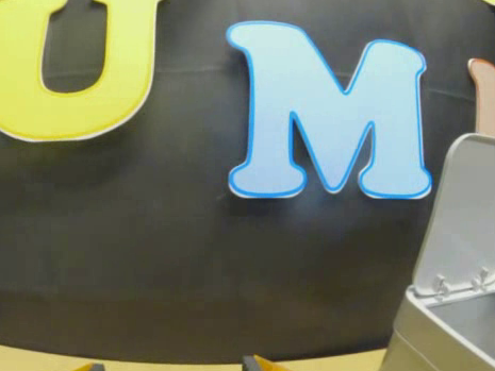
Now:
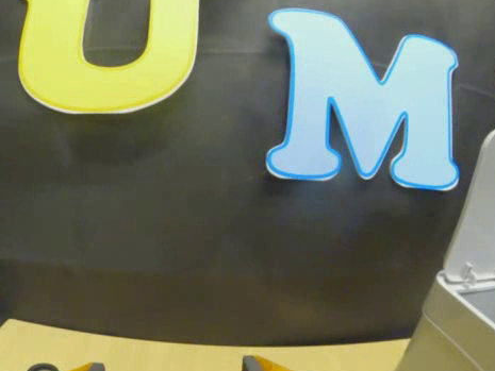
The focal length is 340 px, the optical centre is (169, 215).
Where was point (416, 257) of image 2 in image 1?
[390, 269]
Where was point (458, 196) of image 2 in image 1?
[428, 205]
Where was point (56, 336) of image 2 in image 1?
[34, 359]
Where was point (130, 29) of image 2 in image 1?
[88, 52]
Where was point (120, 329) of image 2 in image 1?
[96, 351]
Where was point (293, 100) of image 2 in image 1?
[253, 117]
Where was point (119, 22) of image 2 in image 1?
[77, 46]
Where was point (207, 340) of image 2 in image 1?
[182, 360]
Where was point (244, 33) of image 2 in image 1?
[203, 50]
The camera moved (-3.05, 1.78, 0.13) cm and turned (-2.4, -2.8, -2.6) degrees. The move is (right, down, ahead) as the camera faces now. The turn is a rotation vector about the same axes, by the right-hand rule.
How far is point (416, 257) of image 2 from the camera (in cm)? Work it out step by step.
Match in image 1: (390, 269)
Lens distortion: too large to triangulate
Depth by eye ≈ 53.6 cm
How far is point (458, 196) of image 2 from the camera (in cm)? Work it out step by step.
Match in image 1: (428, 205)
Lens distortion: too large to triangulate
Depth by eye ≈ 49.5 cm
